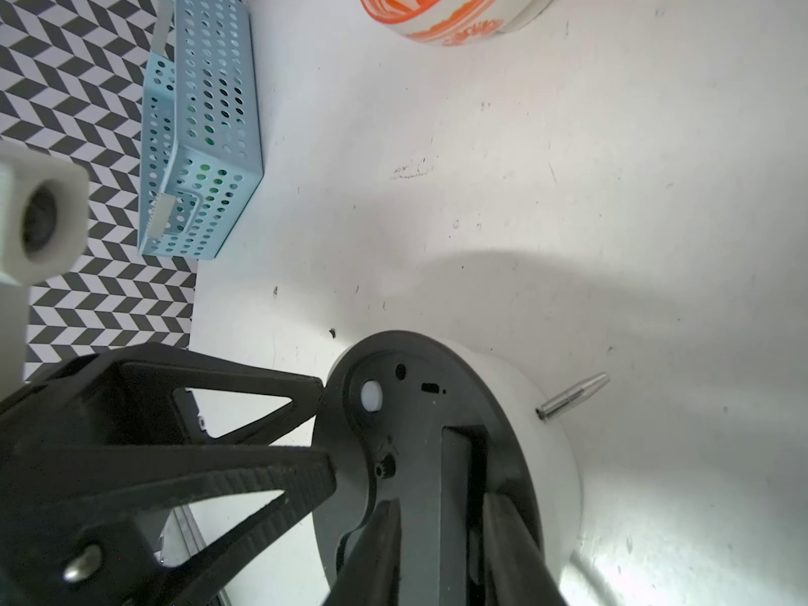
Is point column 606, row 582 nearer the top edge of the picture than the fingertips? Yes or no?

No.

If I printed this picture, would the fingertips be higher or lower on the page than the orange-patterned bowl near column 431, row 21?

The fingertips are lower in the picture.

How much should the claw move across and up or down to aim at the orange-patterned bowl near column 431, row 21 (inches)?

The move is 0.0 inches to the left and 4.9 inches up.

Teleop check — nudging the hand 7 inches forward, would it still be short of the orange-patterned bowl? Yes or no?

no

